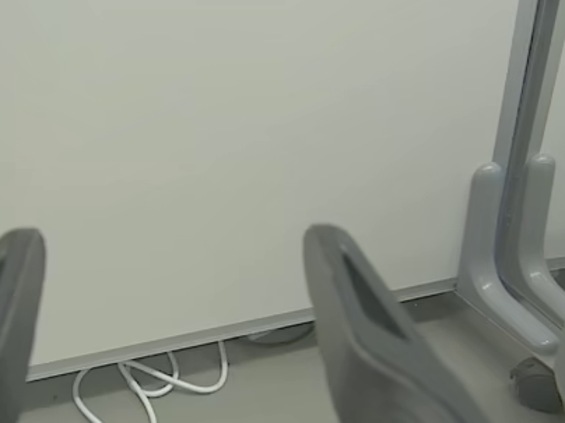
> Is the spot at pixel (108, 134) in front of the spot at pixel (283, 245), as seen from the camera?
Yep
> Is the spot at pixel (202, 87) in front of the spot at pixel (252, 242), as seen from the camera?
Yep
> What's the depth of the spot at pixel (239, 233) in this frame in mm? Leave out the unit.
795
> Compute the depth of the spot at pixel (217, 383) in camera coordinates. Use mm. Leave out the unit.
869
